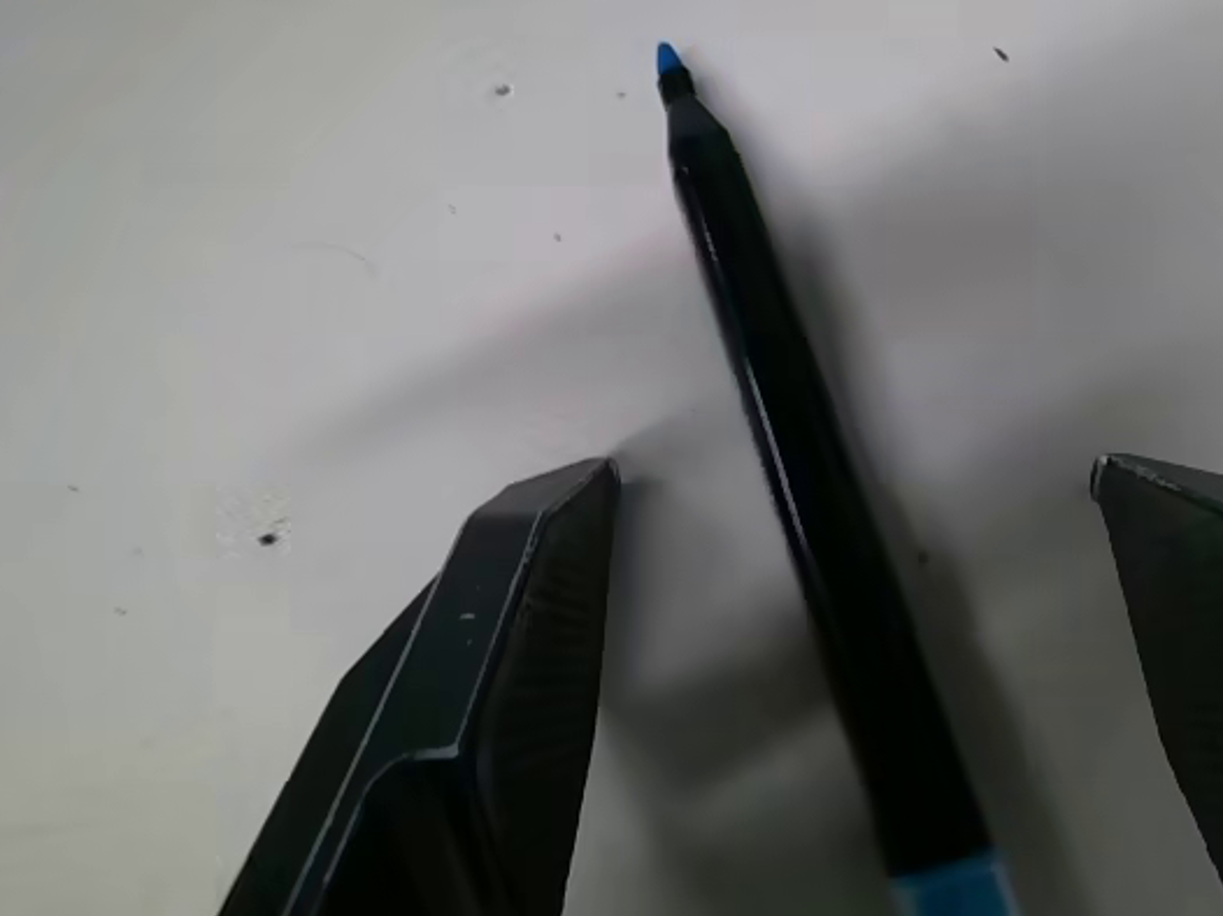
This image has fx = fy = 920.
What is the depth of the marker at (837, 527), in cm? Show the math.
Real size ≈ 1.0 cm
Opposite edges: (788, 546), (873, 514)
Size in pixels = √((873 - 788)² + (546 - 514)²) = 91 px
Depth = focal length × real size / size in pixels = 920 × 1.0 / 91 = 10.1 cm
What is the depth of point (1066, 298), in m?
0.121
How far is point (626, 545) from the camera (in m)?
0.111
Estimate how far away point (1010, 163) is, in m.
0.128
